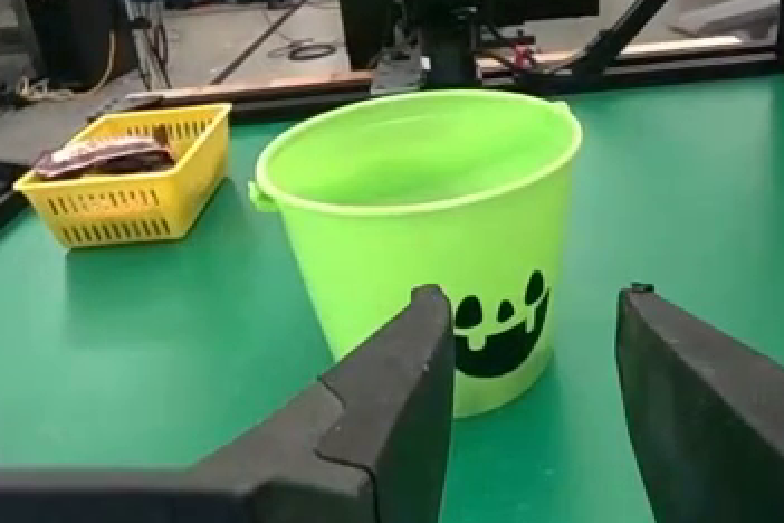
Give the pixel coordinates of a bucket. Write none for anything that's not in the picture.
(416, 238)
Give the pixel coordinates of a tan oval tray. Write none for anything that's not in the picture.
none
